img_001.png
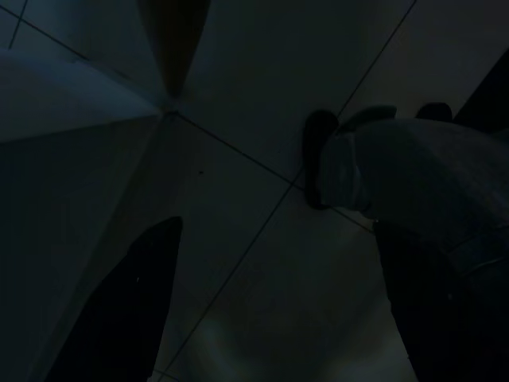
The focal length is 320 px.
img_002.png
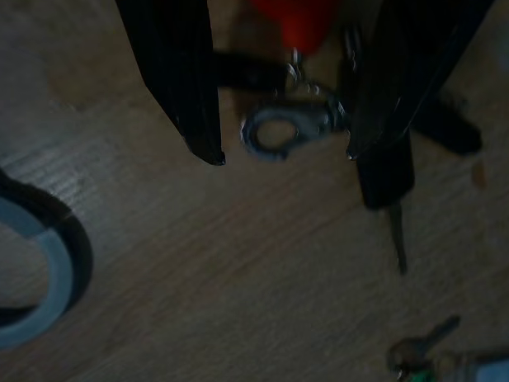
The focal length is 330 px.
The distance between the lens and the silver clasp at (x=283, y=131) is 13.8 cm.
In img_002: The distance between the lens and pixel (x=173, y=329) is 15.4 cm.
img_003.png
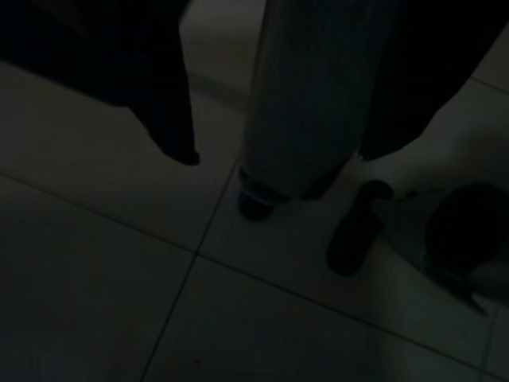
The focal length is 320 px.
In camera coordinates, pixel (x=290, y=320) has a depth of 49.9 cm.
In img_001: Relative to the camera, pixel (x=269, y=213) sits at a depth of 63.1 cm.
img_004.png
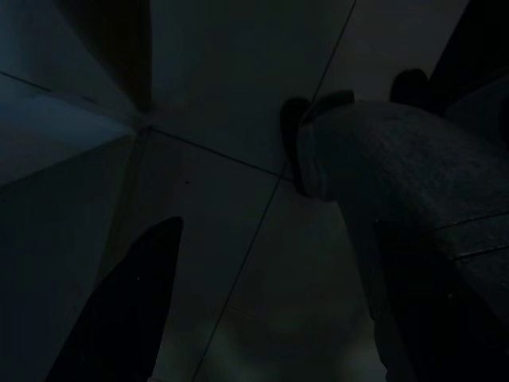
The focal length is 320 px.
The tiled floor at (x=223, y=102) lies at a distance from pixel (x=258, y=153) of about 10.9 cm.
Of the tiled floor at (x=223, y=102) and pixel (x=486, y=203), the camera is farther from the tiled floor at (x=223, y=102).
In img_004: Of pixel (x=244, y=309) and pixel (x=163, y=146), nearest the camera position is pixel (x=163, y=146).
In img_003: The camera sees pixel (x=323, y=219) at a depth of 52.0 cm.
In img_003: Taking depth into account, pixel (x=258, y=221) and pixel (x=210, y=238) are 8.4 cm apart.
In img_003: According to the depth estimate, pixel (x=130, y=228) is 52.3 cm from the camera.
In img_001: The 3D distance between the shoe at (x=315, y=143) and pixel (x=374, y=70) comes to 16.2 cm.
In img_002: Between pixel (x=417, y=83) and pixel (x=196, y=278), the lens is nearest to pixel (x=417, y=83).
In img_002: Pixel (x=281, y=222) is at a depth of 14.9 cm.
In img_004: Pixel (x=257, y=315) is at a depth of 68.7 cm.
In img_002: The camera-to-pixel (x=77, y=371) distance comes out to 15.3 cm.
